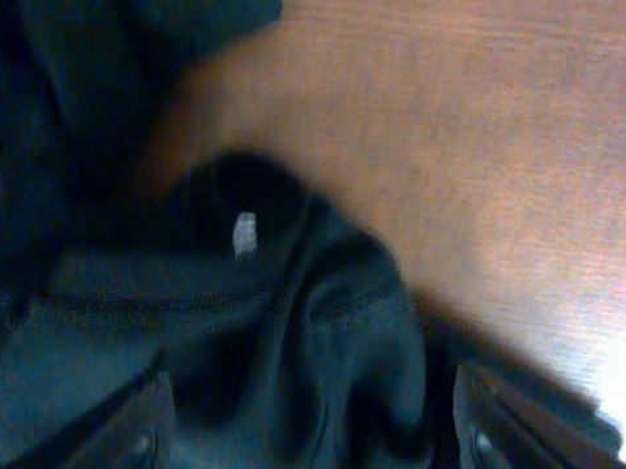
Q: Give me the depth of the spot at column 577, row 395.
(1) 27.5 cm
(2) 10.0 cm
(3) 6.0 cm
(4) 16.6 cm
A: 4
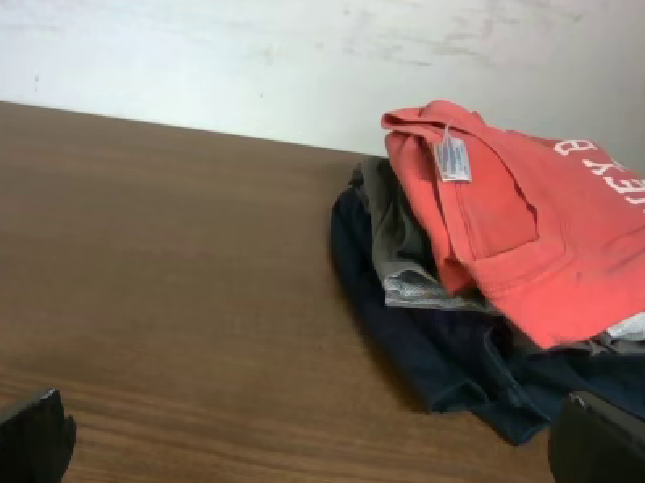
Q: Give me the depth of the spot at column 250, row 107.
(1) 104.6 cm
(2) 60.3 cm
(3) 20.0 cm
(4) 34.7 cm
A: 2
